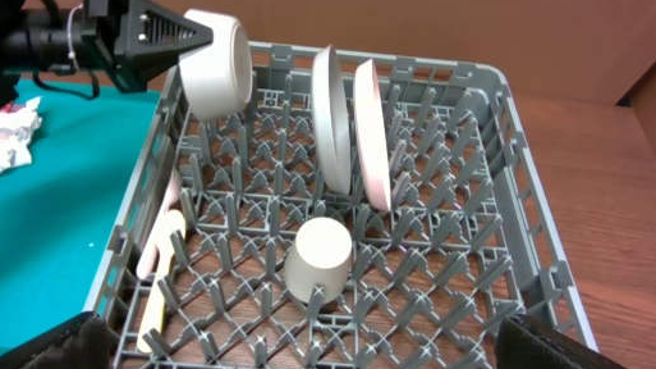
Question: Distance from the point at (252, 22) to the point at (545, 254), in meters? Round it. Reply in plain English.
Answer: 0.57 m

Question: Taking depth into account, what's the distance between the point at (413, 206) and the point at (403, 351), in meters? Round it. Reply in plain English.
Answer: approx 0.19 m

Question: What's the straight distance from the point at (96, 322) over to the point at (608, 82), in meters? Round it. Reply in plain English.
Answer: About 0.89 m apart.

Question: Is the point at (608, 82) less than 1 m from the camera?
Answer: yep

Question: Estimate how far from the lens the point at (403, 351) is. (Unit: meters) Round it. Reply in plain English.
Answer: 0.48 m.

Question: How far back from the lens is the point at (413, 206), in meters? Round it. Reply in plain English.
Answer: About 0.58 m from the camera.

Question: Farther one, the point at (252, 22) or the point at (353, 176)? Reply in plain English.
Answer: The point at (252, 22), by depth.

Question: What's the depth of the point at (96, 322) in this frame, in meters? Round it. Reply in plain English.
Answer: I'd say 0.09 m.

